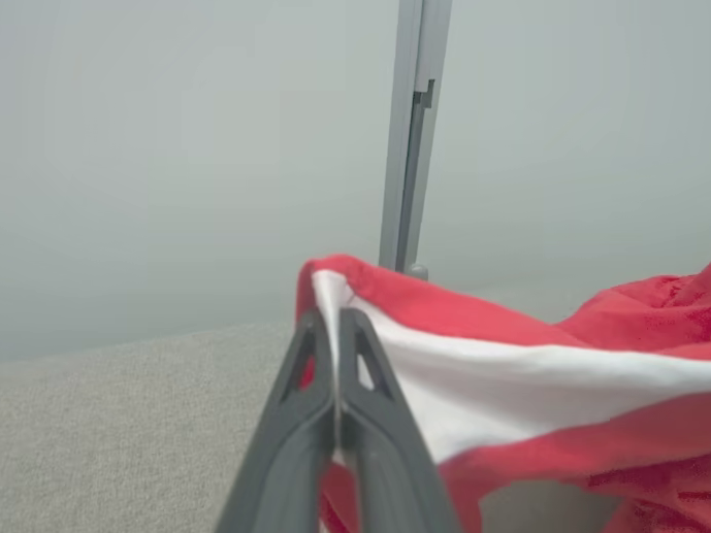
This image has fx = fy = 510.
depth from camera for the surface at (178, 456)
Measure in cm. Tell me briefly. I'd say 26.5 centimeters.
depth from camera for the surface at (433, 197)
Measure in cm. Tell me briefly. I'd say 74.4 centimeters.
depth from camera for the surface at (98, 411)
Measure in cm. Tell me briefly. I'd say 29.8 centimeters.
